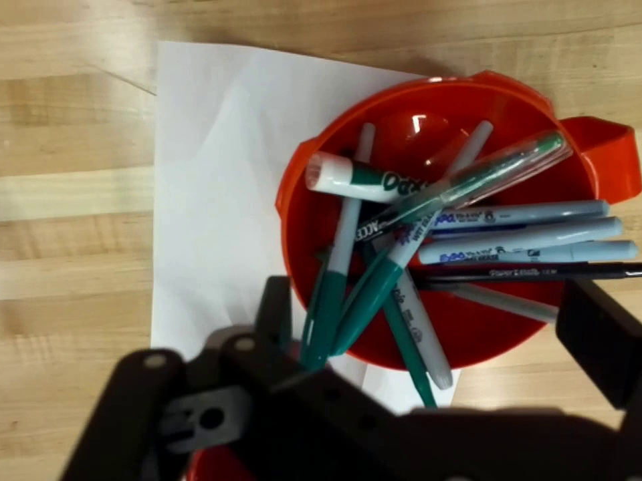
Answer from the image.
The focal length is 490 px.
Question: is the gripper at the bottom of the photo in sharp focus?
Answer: no, the black gripper looks blurry up close to the camera.

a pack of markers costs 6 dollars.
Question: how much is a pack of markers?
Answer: 6 dollars

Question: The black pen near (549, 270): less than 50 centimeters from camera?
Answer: Yes

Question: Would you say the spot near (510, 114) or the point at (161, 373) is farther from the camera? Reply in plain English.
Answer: Between the spot near (510, 114) and the point at (161, 373), the more distant from the lens is the spot near (510, 114).

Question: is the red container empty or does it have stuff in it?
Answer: it has a bunch of markers and pens in it.

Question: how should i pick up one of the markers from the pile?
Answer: grip it around the barrel and lift gently

